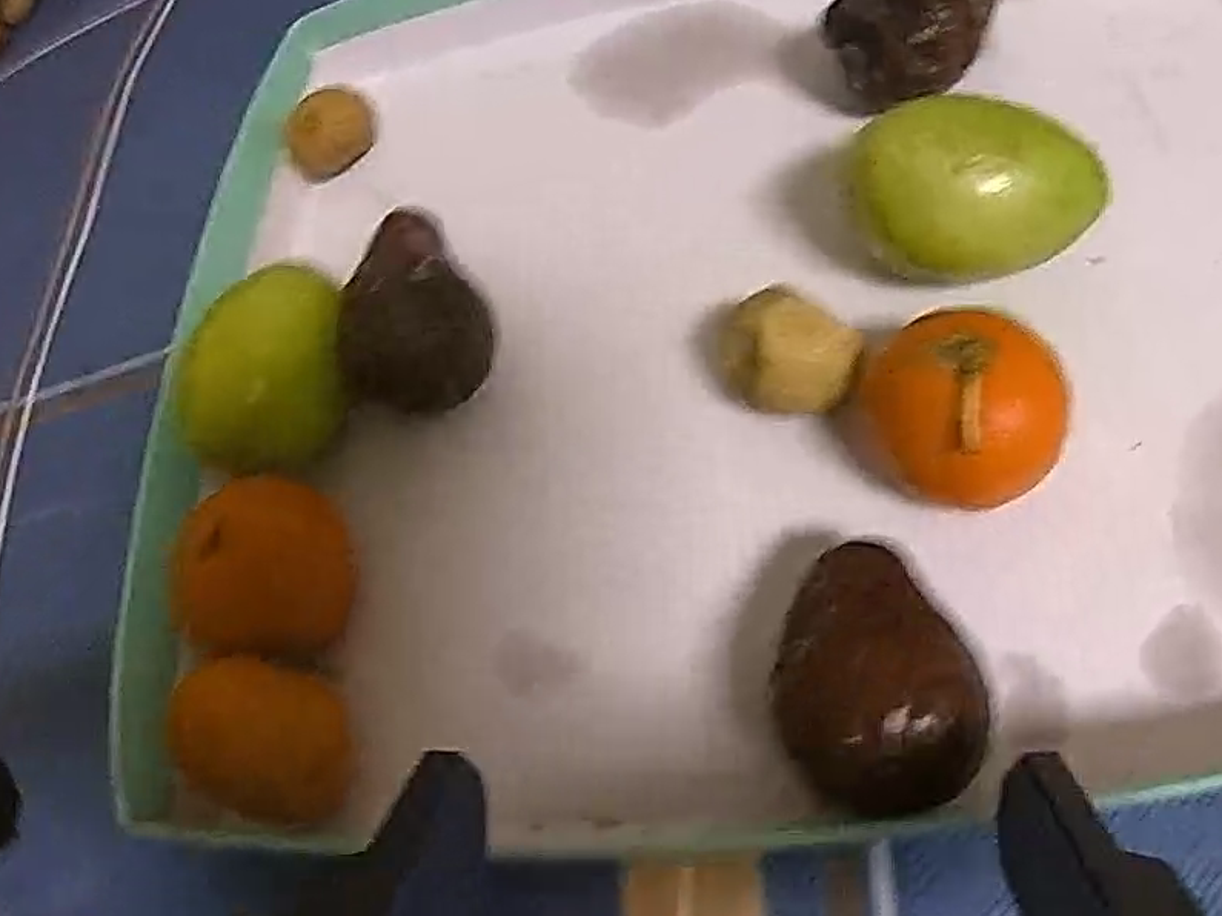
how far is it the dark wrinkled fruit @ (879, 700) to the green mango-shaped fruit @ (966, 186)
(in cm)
approx. 9 cm
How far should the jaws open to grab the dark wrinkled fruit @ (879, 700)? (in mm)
approx. 31 mm
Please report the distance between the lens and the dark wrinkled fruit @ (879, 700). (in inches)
approx. 5 in
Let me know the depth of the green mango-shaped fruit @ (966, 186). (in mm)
approx. 161 mm
